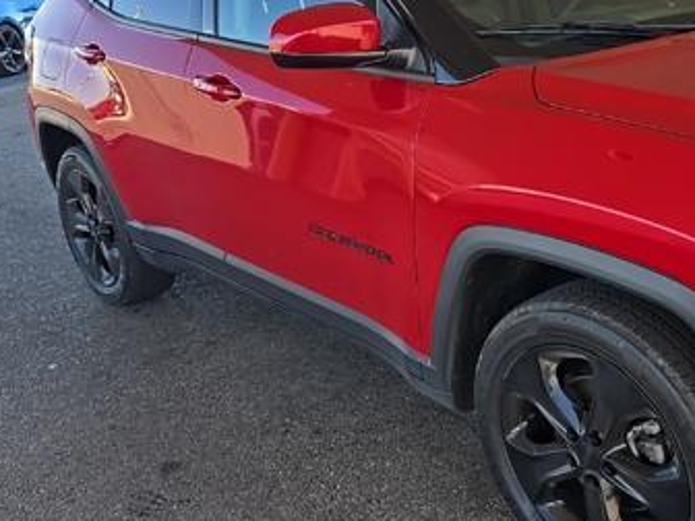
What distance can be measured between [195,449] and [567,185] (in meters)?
1.77

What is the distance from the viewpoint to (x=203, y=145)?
3.32 metres

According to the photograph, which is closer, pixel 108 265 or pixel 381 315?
pixel 381 315

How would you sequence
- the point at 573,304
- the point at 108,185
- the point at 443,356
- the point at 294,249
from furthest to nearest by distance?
the point at 108,185 > the point at 294,249 > the point at 443,356 > the point at 573,304

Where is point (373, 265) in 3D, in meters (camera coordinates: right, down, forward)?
(0.07, 0.01, 2.69)

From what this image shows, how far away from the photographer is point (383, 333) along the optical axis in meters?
2.75

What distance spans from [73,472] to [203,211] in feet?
3.11

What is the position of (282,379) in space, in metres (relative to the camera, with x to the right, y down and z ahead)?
(-0.24, 0.44, 3.69)

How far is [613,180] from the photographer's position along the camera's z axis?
1928 mm

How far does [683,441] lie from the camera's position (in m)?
1.94

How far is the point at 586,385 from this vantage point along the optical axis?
2.25 meters

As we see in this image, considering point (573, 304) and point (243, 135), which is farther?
point (243, 135)

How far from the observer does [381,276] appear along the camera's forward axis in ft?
8.76

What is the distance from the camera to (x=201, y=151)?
3.34m

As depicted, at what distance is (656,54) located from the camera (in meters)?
2.31

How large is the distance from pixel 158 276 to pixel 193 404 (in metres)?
0.99

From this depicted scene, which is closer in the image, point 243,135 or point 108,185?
point 243,135

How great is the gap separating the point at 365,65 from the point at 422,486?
1.24m

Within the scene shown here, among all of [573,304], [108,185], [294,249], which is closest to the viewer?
[573,304]

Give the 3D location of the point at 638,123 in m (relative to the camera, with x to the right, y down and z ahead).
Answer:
(0.60, -0.28, 1.95)

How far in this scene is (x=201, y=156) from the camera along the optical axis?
3.35m

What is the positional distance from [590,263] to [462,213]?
1.29ft

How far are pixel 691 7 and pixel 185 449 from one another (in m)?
2.13
